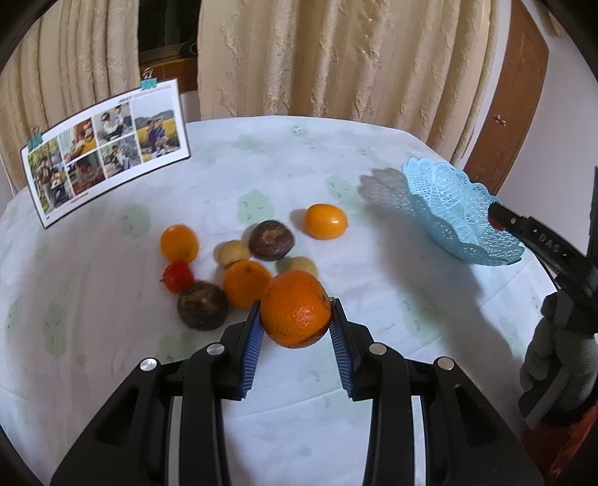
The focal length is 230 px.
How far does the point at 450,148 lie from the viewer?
2.728ft

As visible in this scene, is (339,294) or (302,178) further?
(302,178)

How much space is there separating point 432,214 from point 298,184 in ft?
0.578

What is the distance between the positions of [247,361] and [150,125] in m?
0.362

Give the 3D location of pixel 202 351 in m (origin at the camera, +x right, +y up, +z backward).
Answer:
(-0.034, -0.038, -0.073)

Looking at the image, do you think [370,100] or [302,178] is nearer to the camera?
[302,178]

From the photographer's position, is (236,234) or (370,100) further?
(370,100)

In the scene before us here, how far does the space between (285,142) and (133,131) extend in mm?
266

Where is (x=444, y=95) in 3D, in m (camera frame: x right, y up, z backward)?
(0.635, 0.652, -0.673)

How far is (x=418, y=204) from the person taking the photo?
0.228 m

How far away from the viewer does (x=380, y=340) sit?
170mm

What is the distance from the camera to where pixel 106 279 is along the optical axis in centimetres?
17.1

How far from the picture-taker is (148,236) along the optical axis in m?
0.215

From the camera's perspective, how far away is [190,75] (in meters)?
0.488

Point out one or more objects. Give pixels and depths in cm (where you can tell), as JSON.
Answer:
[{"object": "red tomato", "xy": [178, 276], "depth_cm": 16.8}, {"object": "photo calendar", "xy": [105, 146]}, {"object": "tablecloth", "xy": [262, 168], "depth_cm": 32.1}]

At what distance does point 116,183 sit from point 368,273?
375 millimetres

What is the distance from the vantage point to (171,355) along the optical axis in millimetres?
142

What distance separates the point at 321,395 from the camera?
0.139 meters
